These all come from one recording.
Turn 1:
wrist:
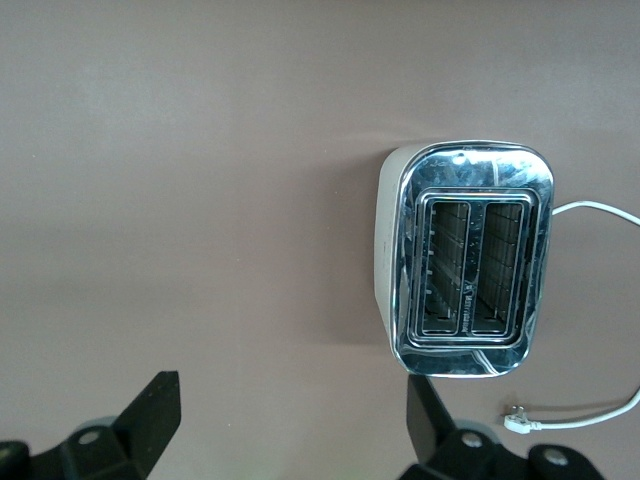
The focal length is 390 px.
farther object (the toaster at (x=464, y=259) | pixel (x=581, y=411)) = pixel (x=581, y=411)
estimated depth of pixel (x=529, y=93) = 0.517 meters
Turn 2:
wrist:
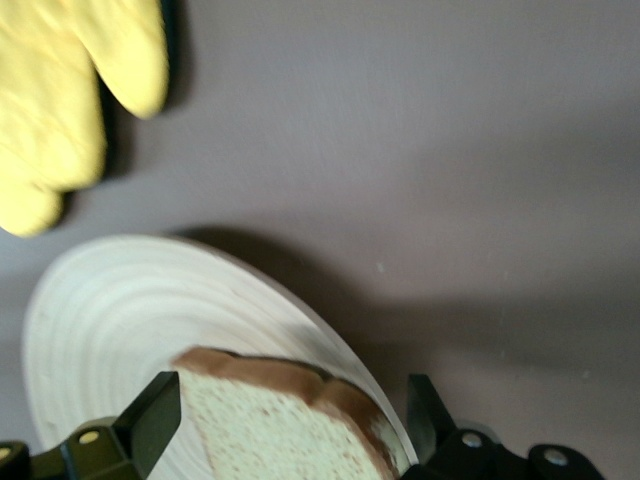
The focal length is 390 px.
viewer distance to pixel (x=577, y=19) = 0.143 meters
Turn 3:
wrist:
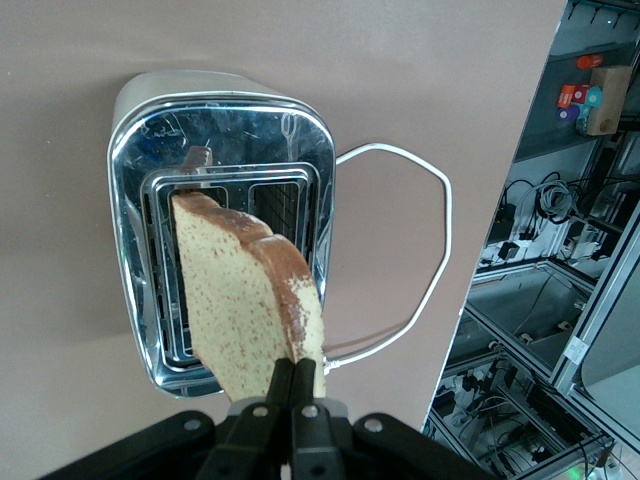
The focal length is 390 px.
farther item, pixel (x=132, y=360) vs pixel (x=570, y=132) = pixel (x=570, y=132)
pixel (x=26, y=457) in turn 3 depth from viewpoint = 0.493 meters
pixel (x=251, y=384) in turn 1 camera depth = 0.623 meters
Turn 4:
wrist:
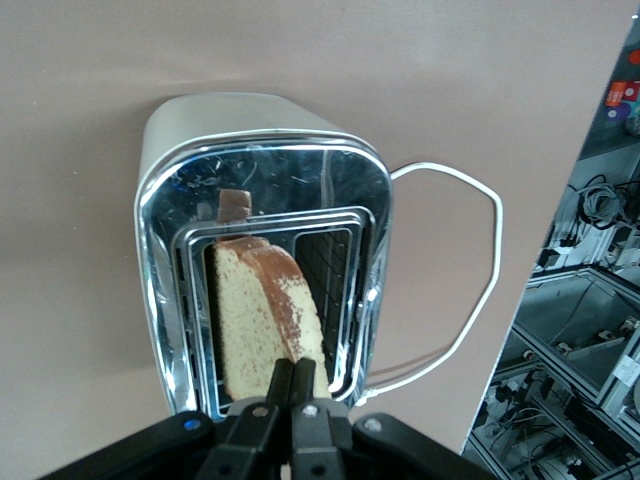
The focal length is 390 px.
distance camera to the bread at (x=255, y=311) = 0.175 meters
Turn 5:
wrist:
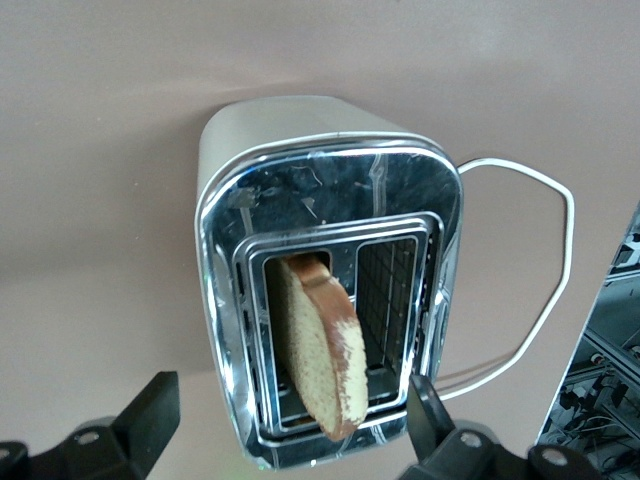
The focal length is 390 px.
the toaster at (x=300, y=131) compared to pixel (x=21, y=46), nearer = the toaster at (x=300, y=131)
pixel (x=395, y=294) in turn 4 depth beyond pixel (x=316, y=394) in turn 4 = 0.389 meters
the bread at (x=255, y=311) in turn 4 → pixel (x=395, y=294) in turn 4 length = 0.392 meters
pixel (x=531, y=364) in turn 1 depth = 0.607 meters
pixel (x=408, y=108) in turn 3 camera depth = 0.498 meters
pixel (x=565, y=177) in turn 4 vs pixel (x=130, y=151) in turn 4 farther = pixel (x=565, y=177) in turn 4
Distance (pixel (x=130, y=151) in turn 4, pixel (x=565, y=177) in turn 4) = 0.568 meters
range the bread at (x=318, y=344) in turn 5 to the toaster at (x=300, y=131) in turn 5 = 0.112 meters
